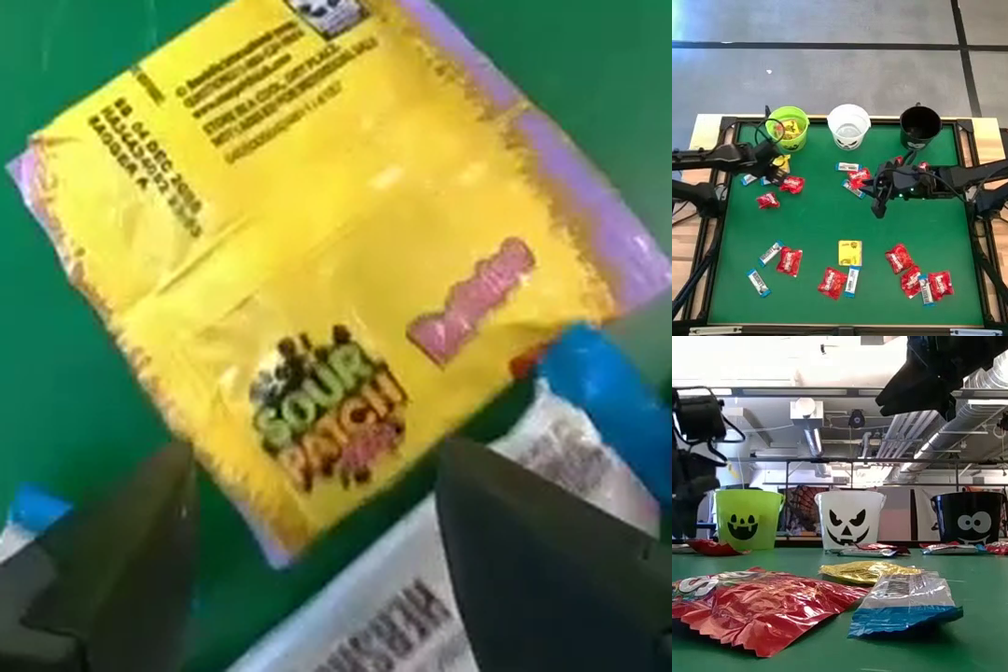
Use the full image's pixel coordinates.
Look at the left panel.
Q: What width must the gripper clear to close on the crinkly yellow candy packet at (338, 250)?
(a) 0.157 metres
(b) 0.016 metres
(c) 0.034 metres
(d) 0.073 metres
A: d
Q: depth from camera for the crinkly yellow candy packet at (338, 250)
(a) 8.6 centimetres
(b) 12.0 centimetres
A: b
